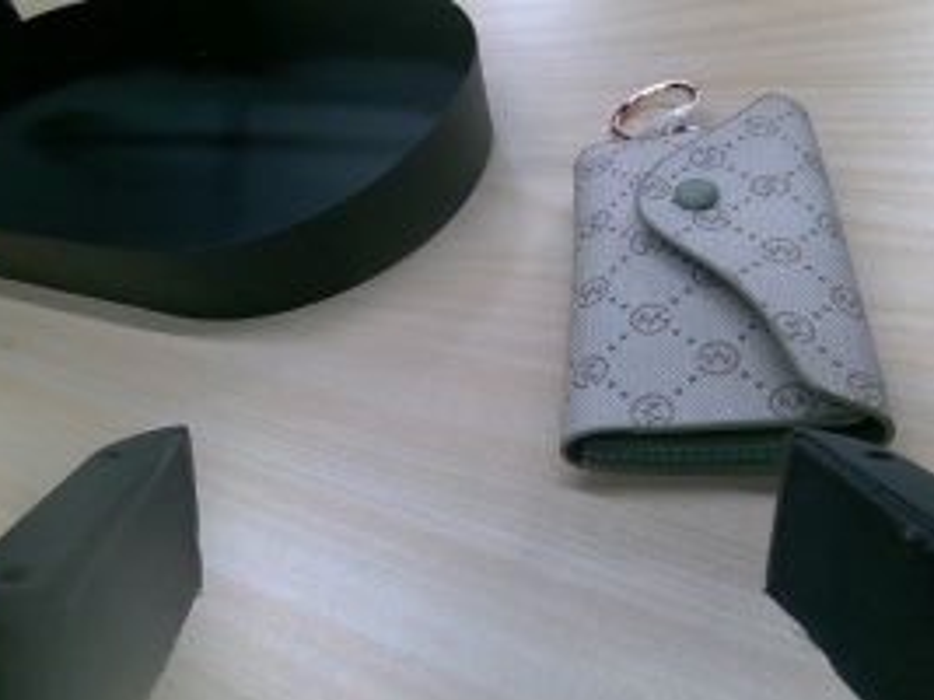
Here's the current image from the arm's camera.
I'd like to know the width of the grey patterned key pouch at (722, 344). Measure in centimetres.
Edge to edge, the grey patterned key pouch at (722, 344) spans 6.2 centimetres.
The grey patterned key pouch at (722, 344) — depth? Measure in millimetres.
The grey patterned key pouch at (722, 344) has a depth from the camera of 164 millimetres.
